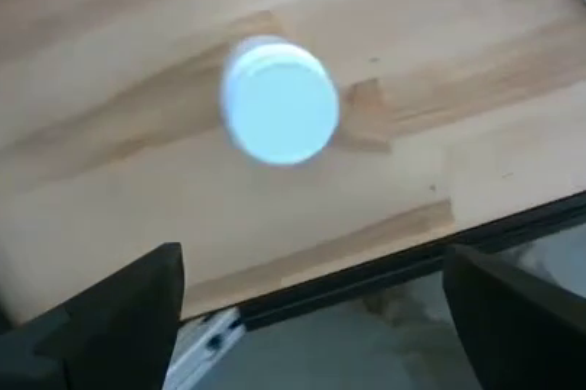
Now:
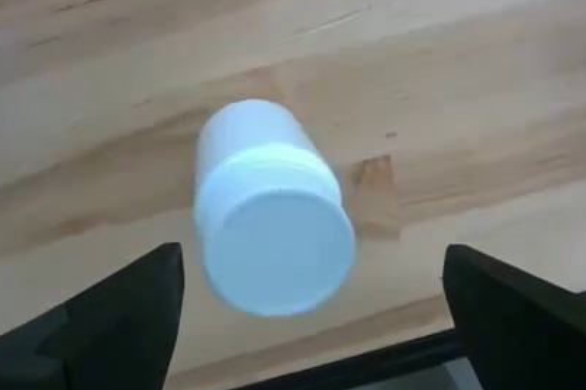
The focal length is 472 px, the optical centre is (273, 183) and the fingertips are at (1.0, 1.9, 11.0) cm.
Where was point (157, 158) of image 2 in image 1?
[190, 88]
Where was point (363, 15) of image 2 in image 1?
out of view
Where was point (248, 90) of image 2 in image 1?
[258, 28]
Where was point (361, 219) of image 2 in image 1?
[357, 135]
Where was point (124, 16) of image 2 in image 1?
out of view
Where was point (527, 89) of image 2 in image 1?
[483, 15]
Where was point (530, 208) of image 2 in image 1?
[501, 120]
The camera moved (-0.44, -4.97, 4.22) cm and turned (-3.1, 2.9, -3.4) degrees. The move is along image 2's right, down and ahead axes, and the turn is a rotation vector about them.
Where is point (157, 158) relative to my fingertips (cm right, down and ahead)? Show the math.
Match in image 1: (190, 88)
Lens distortion: small
With the camera's turn undone = (190, 88) rotated by (3.1, -2.9, 3.4) degrees = (171, 54)
Shift in y = 54 - 158 = -104 px
Pixels from centre = 54 - 183 = -129 px
Depth = (focal length * move down - pixels from centre * move ahead) / shift = (472 * (-4.97) - (-129) * 4.22) / (-104) = (-2345.84 - (-544.38)) / (-104) = -1801.46 / (-104) = 17.3 cm
Right of the camera = (x - centre x) * depth / focal length = (157 - 273) * 17.3 / 472 = -4.3 cm
Down from the camera = (y - centre y) * depth / focal length = (158 - 183) * 17.3 / 472 = -0.9 cm
From the fingertips = (right, down, depth) - fingertips = (-4.3, -0.9, 17.3) - (1.0, 1.9, 11.0) = (-5.3, -2.8, 6.3) cm
If I closed now, would that point be between the fingertips? no
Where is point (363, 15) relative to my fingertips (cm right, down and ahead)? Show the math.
Match in image 1: out of view, so can't triangulate
Estimated depth: about 16.1 cm
Right of the camera = (x - centre x) * depth / focal length = (363 - 273) * 16.1 / 472 = 3.1 cm
Down from the camera = (y - centre y) * depth / focal length = (15 - 183) * 16.1 / 472 = -5.7 cm
From the fingertips = (right, down, depth) - fingertips = (3.1, -5.7, 16.1) - (1.0, 1.9, 11.0) = (2.1, -7.6, 5.1) cm
If I closed now, would that point be between the fingertips? no
